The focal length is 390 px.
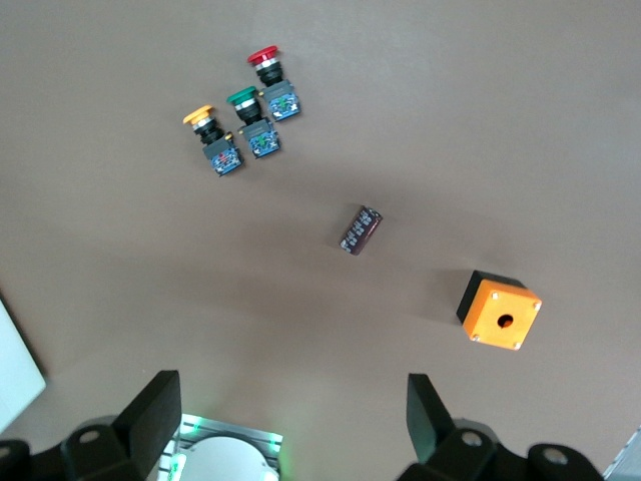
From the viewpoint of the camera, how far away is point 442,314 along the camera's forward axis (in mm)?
577

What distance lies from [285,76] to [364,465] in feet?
2.130

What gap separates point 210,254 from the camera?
0.546 metres

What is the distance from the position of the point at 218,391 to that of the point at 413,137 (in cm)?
49.3

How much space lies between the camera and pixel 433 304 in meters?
0.571

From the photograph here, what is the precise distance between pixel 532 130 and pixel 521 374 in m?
0.379

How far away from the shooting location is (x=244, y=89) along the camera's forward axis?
44.5cm

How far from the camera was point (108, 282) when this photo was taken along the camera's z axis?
1.847 feet

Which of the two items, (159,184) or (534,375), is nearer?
(159,184)

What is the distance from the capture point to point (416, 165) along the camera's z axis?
1.636 feet

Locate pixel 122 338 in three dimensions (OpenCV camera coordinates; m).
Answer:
(-0.311, 0.149, 0.598)

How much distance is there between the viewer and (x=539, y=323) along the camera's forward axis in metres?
0.580

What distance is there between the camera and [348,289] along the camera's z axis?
563mm

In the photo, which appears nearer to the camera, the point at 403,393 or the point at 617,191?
the point at 617,191

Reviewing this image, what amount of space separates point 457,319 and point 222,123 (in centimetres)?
43.0

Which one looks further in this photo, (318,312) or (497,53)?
(318,312)

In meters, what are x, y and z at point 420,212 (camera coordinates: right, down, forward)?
(0.130, -0.039, 0.521)

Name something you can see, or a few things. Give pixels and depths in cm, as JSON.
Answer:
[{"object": "green button", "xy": [242, 97], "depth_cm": 44.3}]
